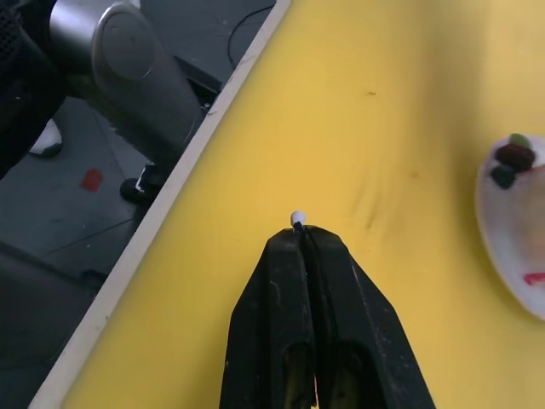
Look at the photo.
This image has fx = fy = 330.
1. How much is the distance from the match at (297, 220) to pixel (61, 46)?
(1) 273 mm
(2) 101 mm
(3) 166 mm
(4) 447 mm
(1) 273 mm
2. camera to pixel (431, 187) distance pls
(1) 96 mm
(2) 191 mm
(2) 191 mm
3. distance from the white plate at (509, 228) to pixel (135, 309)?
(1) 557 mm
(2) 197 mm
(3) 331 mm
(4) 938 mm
(2) 197 mm
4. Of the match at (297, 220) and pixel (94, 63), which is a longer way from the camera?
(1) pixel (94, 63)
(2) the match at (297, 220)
(1) pixel (94, 63)
